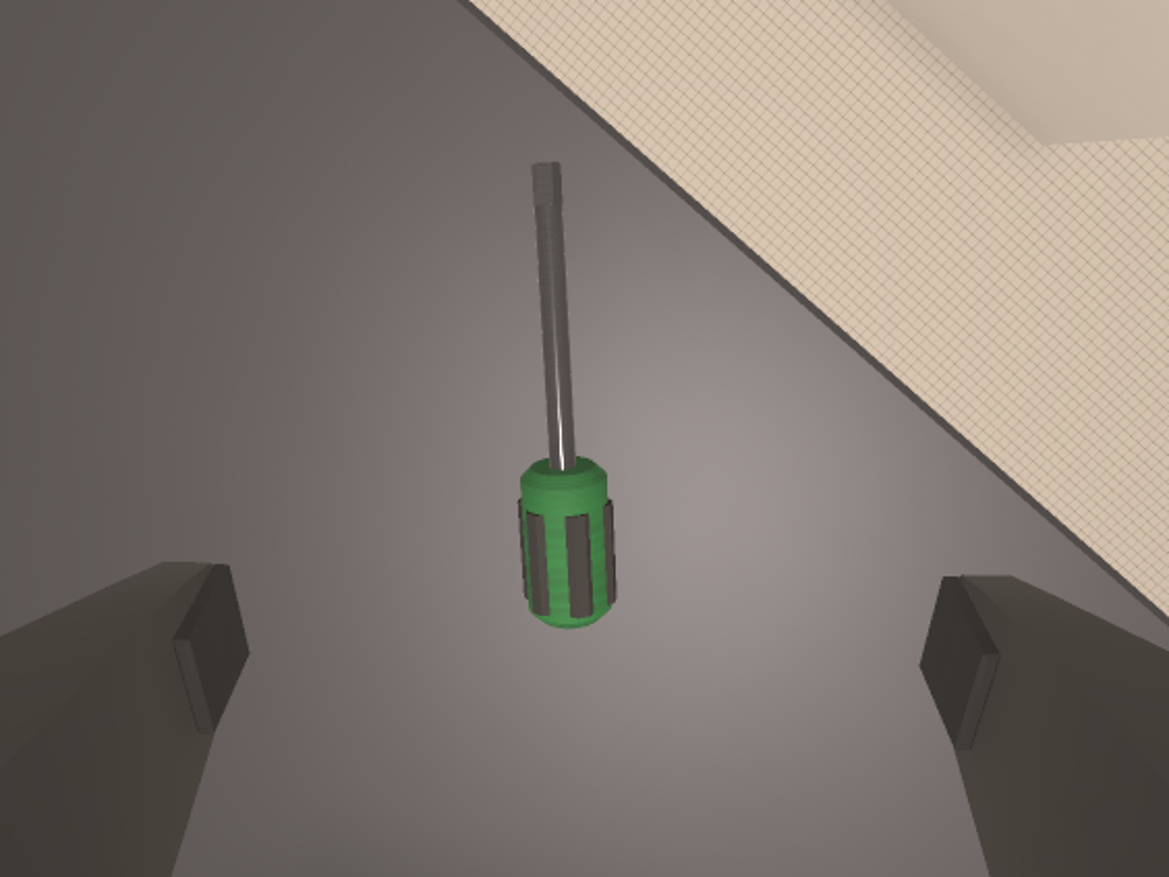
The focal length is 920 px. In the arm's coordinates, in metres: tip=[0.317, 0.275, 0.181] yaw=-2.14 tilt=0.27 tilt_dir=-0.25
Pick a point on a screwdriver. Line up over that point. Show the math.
Screwdriver: at (562, 482)
Spot straight below the gripper: (628, 379)
Offset right in the picture ≈ -0.015 m
Offset up in the picture ≈ -0.023 m
Picture right, in the arm's axes = (cos(yaw), sin(yaw)) = (cos(-2.14), sin(-2.14)) = (-0.539, -0.842)
Picture up, in the arm's axes = (-sin(yaw), cos(yaw)) = (0.842, -0.539)
Move = offset right × picture right + offset up × picture up = -0.015 × (-0.539, -0.842) + (-0.023) × (0.842, -0.539) = (-0.011, 0.025) m
Goal = tip + move = (0.317, 0.275) + (-0.011, 0.025) = (0.306, 0.300) m
Distance to move = √((-0.011)² + 0.025²) = 0.027 m
Lined up before moving (within 0.02 m)? 0.027 ≥ 0.02, so no
